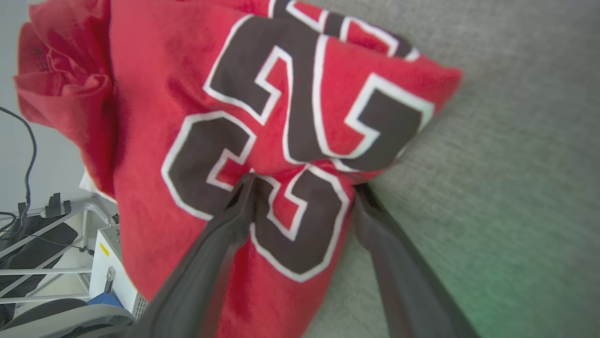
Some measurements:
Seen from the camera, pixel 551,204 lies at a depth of 5.9 cm.
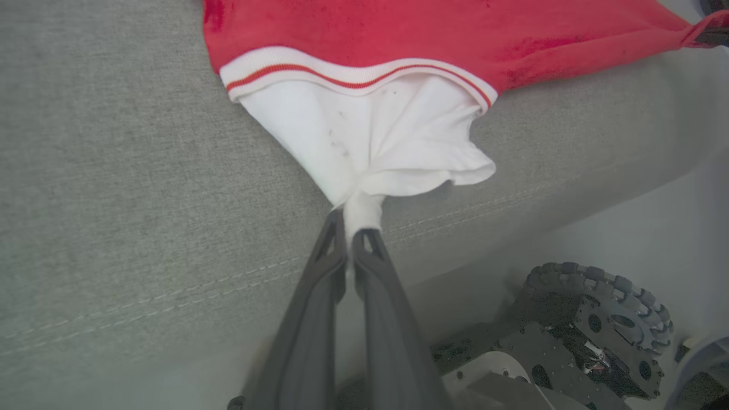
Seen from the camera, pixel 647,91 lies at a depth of 25.0 cm.
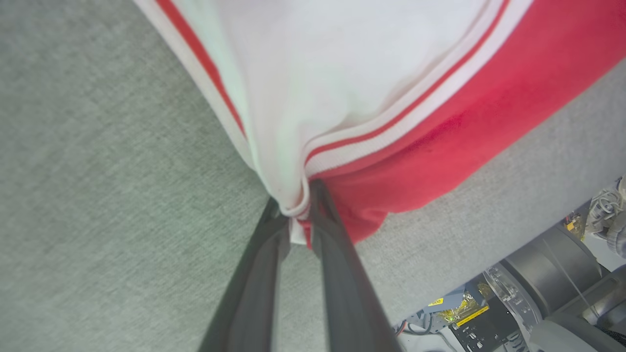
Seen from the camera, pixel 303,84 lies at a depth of 7.4 cm.
